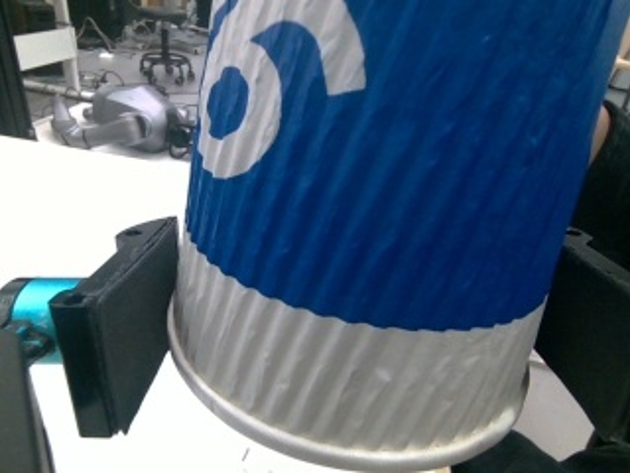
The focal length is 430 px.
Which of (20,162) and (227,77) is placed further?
(20,162)

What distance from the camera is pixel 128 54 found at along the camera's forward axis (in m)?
3.280

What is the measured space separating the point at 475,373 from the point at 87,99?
2711 millimetres

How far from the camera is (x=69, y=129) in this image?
1792 mm

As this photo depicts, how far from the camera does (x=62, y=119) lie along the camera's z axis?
1.840 meters

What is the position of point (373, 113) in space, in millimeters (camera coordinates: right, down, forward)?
(7, -15, 51)

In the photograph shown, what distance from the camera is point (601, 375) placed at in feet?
0.249

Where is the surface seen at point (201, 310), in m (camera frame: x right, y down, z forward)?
(-0.019, 0.012, 0.070)

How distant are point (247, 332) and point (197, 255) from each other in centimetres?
1.6

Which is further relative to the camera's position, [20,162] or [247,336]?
[20,162]

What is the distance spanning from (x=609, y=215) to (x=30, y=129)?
138.2cm

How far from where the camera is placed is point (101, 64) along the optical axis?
2.953 m

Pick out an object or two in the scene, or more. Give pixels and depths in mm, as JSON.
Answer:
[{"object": "cup", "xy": [382, 198], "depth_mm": 53}]

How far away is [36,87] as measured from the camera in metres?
2.382

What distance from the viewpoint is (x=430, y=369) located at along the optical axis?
0.201 ft

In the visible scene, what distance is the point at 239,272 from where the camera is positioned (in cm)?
6.3

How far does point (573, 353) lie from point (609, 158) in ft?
0.616

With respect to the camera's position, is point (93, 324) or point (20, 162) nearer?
point (93, 324)
